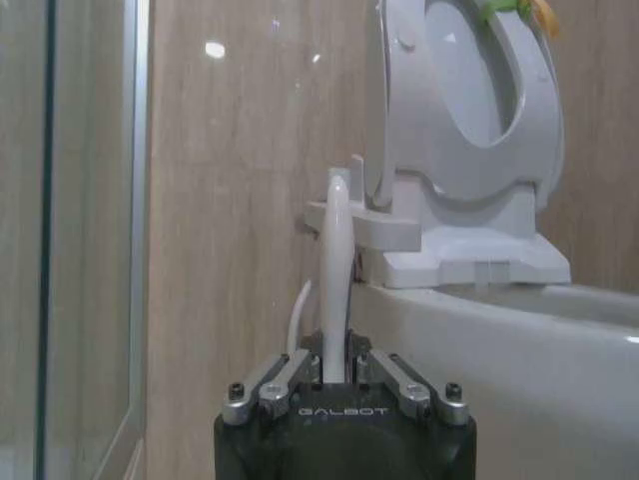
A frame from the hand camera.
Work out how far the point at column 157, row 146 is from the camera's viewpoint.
Looks like 0.779 metres.

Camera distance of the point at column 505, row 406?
0.320 metres, roughly.

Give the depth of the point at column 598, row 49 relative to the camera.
It's 0.849 metres away.

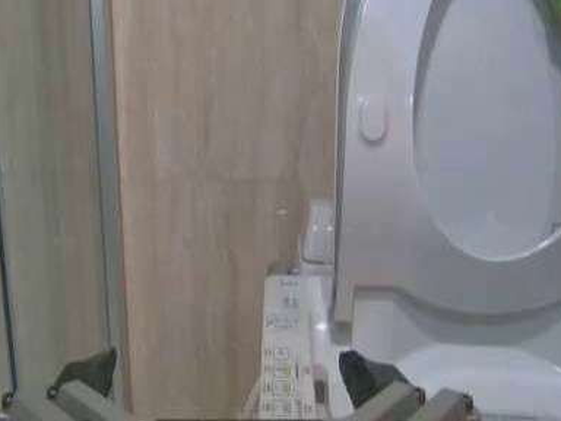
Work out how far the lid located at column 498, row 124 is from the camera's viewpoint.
Looks like 0.679 metres.

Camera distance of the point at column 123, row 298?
1.015 metres, roughly.

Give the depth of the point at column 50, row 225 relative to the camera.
It's 0.769 metres away.

